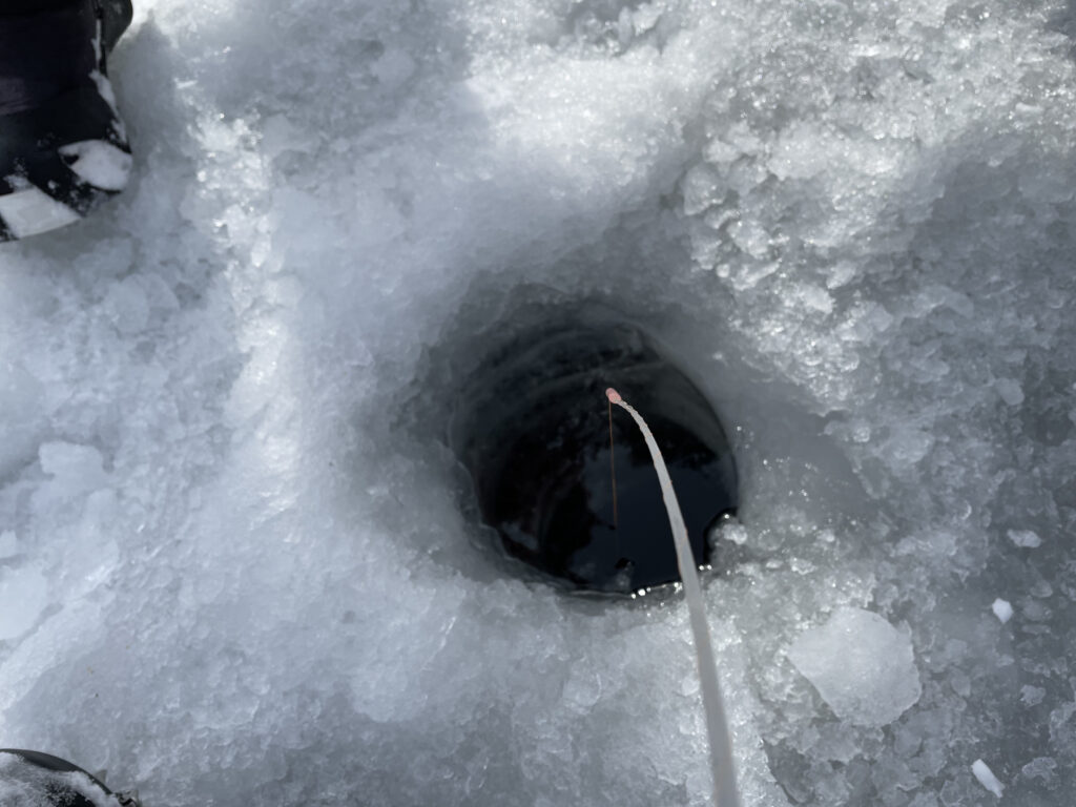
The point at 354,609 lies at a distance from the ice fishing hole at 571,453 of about 9.5 in.
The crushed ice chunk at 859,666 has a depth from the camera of 29.4 in.
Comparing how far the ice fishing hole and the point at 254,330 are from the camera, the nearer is the point at 254,330.
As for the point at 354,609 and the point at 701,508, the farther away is the point at 701,508.
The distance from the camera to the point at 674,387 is 35.2 in.
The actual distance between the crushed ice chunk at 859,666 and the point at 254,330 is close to 16.1 in.
